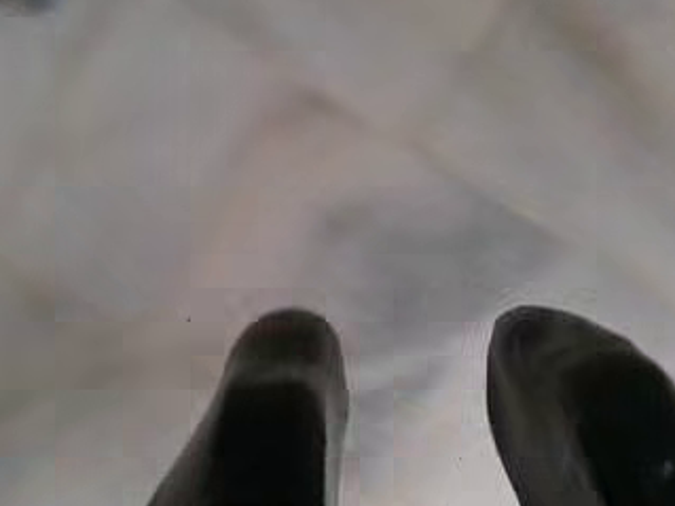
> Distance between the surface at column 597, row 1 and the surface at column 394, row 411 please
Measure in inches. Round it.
16 in.
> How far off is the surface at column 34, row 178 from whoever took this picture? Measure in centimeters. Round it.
70 cm.
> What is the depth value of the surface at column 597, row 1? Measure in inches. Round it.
30 in.
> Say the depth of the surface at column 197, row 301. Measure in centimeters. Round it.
66 cm.
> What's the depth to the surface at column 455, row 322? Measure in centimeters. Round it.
65 cm.
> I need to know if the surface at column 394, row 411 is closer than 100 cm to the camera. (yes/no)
Yes.
